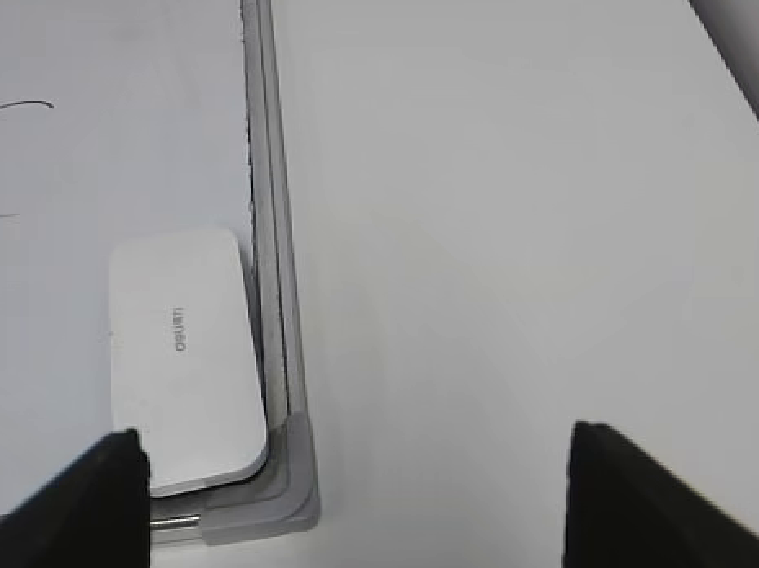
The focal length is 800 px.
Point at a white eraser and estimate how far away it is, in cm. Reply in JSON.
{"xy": [186, 384], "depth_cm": 31.0}
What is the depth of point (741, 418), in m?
0.32
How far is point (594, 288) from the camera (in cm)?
36.7
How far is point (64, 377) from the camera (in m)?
0.34
